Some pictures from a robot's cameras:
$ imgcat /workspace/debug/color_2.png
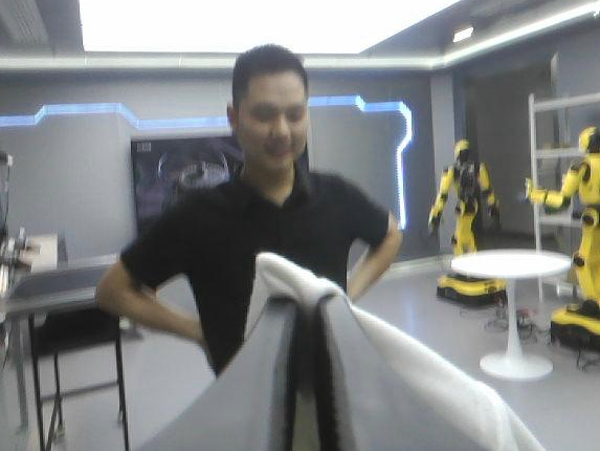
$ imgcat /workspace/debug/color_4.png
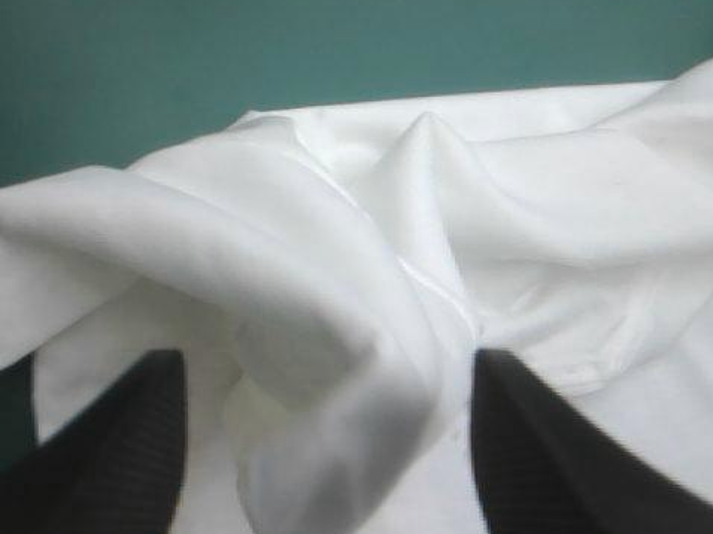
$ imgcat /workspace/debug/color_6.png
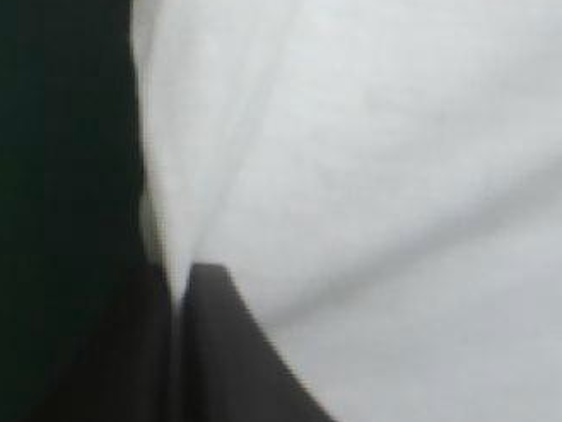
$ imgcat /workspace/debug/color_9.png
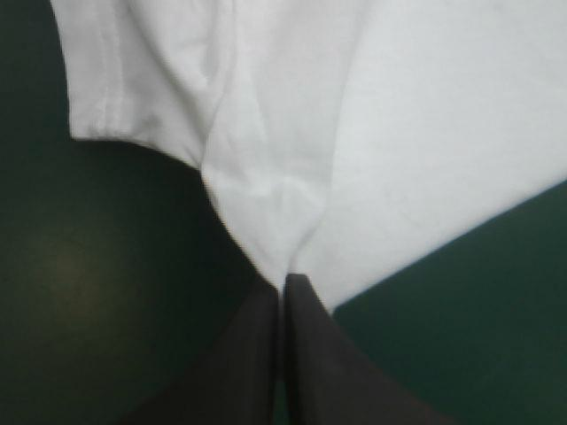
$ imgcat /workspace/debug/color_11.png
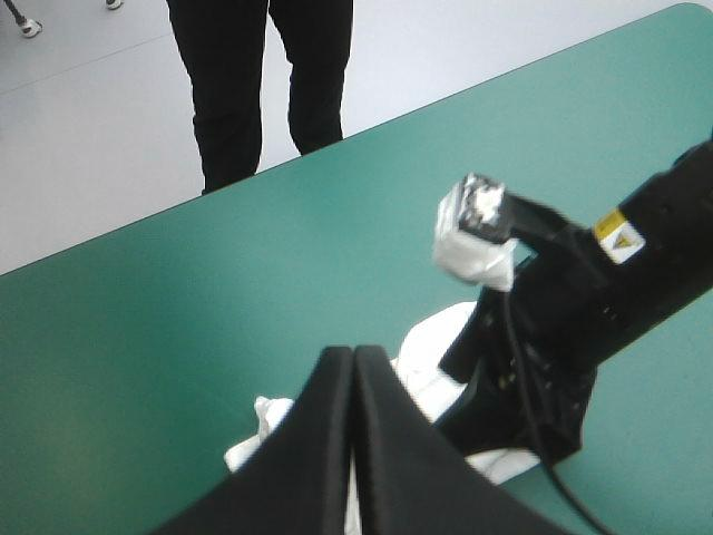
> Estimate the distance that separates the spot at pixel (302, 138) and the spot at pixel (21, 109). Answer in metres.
about 1.28 m
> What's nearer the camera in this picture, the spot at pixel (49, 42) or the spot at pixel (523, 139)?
the spot at pixel (523, 139)
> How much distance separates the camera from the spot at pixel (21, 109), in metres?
about 2.07 m
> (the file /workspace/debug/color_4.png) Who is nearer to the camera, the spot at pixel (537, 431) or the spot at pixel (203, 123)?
the spot at pixel (537, 431)
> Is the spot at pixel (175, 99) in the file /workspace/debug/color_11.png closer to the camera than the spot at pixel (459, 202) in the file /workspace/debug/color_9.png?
no
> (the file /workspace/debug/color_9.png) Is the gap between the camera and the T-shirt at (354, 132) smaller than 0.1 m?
no
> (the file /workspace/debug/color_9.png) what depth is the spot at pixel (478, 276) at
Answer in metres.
about 0.18 m
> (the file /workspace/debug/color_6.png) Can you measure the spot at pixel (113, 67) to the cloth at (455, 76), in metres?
about 0.07 m
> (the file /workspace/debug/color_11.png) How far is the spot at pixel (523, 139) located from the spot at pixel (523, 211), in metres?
about 0.37 m
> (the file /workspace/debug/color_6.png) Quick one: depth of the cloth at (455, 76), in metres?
about 0.17 m
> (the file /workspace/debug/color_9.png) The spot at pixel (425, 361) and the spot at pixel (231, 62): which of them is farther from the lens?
the spot at pixel (425, 361)
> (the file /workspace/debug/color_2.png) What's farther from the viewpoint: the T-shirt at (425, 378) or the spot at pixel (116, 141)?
the spot at pixel (116, 141)
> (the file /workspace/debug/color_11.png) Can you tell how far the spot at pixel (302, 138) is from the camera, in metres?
about 1.45 m
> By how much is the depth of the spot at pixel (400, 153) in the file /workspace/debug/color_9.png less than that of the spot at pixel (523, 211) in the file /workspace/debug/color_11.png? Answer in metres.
0.15 m
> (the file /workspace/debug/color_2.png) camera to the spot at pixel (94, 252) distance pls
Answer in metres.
about 4.43 m
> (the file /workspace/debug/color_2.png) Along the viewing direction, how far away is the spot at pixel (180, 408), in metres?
about 3.52 m
